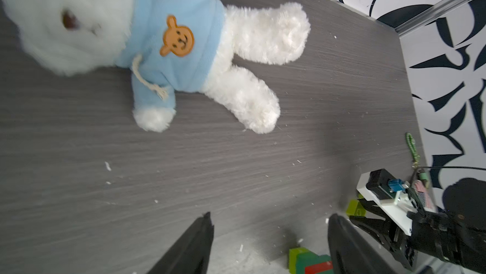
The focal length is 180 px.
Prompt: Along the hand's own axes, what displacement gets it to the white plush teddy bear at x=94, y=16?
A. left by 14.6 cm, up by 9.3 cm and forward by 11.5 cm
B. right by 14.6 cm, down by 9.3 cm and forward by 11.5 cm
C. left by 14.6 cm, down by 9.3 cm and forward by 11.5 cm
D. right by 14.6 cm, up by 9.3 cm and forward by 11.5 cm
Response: A

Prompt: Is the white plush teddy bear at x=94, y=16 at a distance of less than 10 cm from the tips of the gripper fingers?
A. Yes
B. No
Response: B

